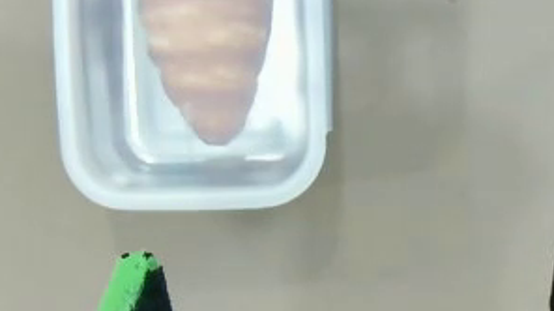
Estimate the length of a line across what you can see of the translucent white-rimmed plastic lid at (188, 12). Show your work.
Actual size ~ 15.2 cm
Edge pixels: (55, 16), (330, 8)
Size in the image = sqrt((330 - 55)**2 + (16 - 8)**2) = 275 px
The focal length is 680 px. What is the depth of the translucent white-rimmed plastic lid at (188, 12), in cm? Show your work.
Depth = focal length * actual size / size in the image = 680 * 15.2 / 275 = 37.6 cm
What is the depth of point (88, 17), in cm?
36.7
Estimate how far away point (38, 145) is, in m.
0.38
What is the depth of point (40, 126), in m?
0.37
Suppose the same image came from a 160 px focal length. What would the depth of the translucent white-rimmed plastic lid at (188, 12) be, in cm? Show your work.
Depth = focal length * actual size / size in the image = 160 * 15.2 / 275 = 8.8 cm
